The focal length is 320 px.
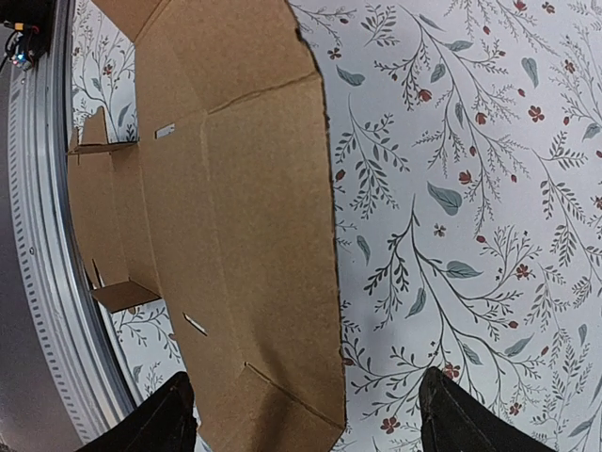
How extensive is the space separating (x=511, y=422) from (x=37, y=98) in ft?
2.344

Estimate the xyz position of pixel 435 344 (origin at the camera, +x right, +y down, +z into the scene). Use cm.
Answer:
(11.2, 10.2, 24.4)

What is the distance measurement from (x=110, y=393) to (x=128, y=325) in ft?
0.357

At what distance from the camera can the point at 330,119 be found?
26.3 centimetres

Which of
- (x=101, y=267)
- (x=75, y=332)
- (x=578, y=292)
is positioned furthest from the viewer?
(x=75, y=332)

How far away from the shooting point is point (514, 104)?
0.231m

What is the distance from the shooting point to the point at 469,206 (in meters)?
0.240

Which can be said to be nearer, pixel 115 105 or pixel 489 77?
pixel 489 77

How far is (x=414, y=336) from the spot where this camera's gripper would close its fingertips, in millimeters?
185

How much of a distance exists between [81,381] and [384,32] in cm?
52.8

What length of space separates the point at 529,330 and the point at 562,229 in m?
0.096

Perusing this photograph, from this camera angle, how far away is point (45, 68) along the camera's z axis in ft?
1.095

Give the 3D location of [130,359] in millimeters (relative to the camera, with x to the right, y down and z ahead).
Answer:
(-190, 148, 297)

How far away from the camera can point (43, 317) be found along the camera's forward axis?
32.3 centimetres

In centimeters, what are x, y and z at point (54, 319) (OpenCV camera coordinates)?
(-32.3, 12.4, 31.7)

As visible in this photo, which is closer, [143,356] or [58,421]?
[143,356]

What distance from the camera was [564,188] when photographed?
222 mm

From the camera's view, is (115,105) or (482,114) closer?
(482,114)

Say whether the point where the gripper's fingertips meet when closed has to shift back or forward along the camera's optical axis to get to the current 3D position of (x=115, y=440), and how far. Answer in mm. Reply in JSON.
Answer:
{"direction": "back", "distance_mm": 41}

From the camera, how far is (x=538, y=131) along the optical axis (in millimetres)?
227

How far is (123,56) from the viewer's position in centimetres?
30.3

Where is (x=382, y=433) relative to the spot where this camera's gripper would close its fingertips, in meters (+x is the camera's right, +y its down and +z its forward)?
(0.073, 0.143, 0.157)

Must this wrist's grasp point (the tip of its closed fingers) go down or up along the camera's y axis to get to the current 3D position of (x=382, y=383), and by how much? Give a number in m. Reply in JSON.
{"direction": "down", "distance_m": 0.087}

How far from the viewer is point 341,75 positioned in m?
0.259

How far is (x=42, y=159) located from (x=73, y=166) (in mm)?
109

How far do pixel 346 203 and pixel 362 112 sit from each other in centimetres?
7.9

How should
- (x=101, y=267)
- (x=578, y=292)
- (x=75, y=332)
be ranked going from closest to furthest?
(x=578, y=292) → (x=101, y=267) → (x=75, y=332)
